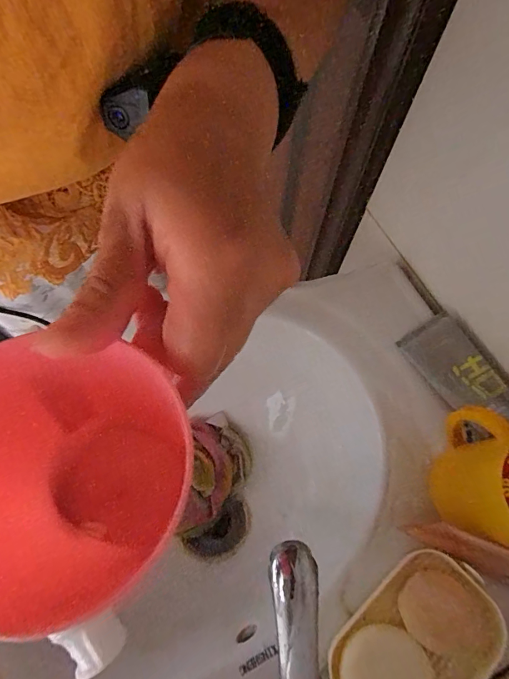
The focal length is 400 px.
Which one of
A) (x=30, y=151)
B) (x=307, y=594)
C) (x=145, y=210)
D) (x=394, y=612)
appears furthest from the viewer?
(x=394, y=612)

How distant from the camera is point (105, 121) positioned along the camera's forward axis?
21.5 cm

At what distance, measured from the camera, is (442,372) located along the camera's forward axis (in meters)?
0.377

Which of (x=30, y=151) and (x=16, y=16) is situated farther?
(x=30, y=151)

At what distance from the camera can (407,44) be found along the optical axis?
0.315 metres

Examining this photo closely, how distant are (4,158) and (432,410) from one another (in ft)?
1.221

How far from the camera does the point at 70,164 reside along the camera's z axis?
0.729ft

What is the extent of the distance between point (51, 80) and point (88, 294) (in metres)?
0.115

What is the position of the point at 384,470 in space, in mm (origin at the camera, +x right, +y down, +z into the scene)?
(118, 119, 360)

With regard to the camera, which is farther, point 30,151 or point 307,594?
point 307,594

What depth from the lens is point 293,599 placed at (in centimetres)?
23.0

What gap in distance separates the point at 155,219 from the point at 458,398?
0.334 metres

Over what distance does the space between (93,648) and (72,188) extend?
0.917ft

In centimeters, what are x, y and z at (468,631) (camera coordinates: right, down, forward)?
(15.6, 21.2, 29.0)

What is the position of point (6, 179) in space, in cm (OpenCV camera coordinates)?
(-13.3, -8.6, 21.3)

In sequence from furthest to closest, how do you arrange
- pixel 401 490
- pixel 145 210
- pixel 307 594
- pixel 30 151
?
pixel 401 490
pixel 307 594
pixel 30 151
pixel 145 210

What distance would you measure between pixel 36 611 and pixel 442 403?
35.1cm

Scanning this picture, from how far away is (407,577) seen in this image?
311 millimetres

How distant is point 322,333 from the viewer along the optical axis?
1.371 feet

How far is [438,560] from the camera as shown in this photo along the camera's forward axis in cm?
31.3

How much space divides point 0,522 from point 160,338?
73mm

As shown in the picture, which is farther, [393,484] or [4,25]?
[393,484]

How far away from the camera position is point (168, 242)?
12.9 centimetres
